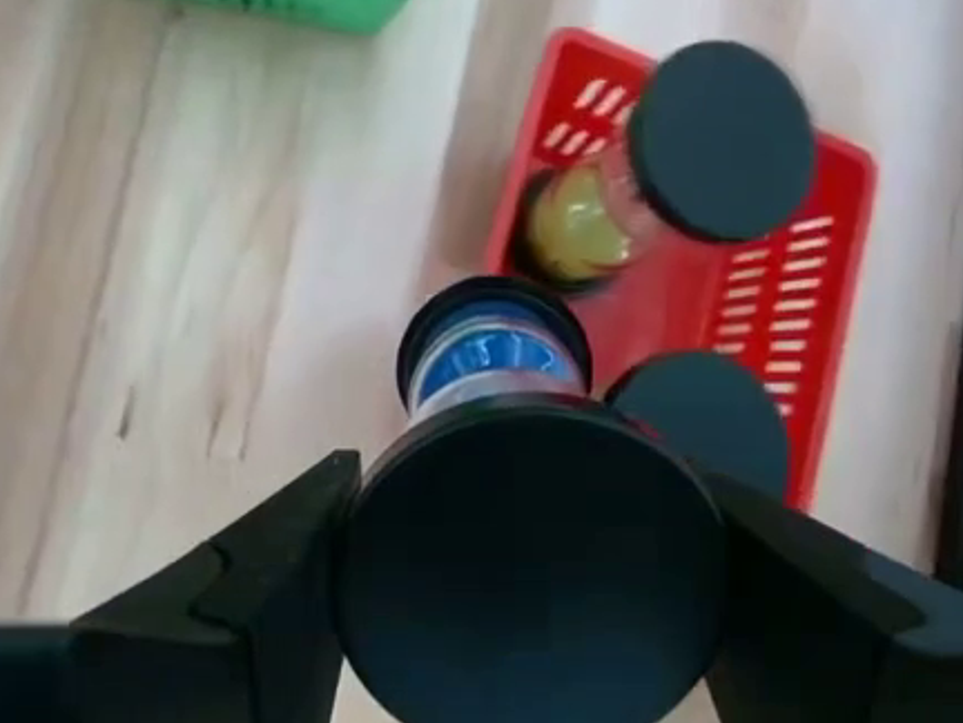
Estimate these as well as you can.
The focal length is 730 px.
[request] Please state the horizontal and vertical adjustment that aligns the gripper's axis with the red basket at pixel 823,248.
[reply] right: 0.111 metres, up: 0.008 metres
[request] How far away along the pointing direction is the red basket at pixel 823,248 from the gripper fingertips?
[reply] 0.133 metres
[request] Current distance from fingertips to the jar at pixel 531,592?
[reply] 0.028 metres
